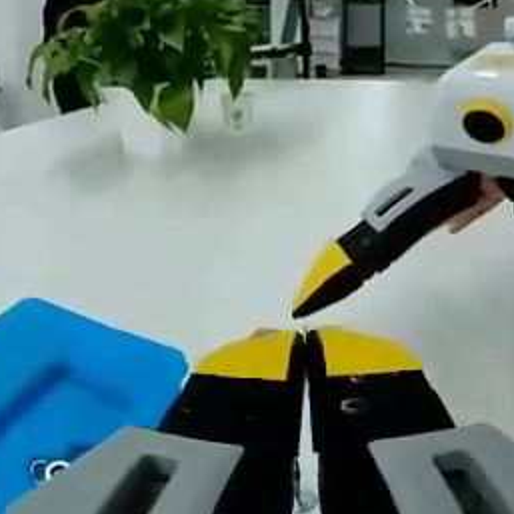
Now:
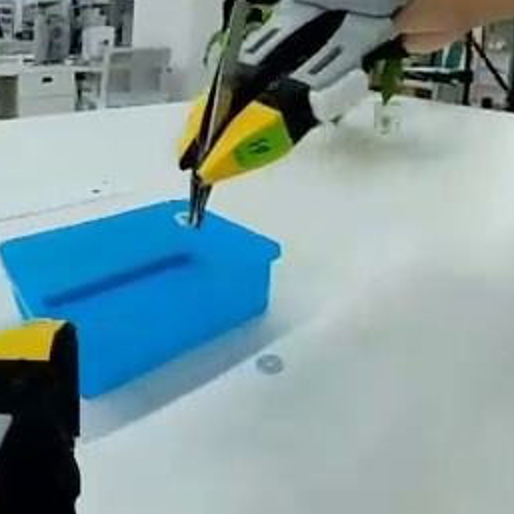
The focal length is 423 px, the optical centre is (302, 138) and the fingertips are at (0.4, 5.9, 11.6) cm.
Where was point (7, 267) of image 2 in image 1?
out of view
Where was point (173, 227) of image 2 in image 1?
[39, 335]
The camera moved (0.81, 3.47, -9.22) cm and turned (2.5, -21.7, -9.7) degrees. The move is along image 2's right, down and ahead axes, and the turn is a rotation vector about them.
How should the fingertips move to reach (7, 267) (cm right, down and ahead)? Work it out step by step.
In image 1: out of view, so can't triangulate
Depth ≈ 20.4 cm
Right of the camera ≈ -18.2 cm
Down from the camera ≈ 7.9 cm
From the fingertips = (right, down, depth) − fingertips = (-18.2, 7.9, 20.4) − (0.4, 5.9, 11.6) = (-18.6, 2.0, 8.8) cm
Would closing now pinch that exact spot? no
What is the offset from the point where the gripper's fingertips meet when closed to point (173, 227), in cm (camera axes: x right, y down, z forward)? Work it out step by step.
In image 1: (39, 335)
Lens distortion: too large to triangulate
Depth ≈ 33.9 cm
Right of the camera ≈ -10.9 cm
Down from the camera ≈ 7.4 cm
From the fingertips = (right, down, depth) − fingertips = (-10.9, 7.4, 33.9) − (0.4, 5.9, 11.6) = (-11.3, 1.5, 22.3) cm
Would closing now pinch that exact spot? no
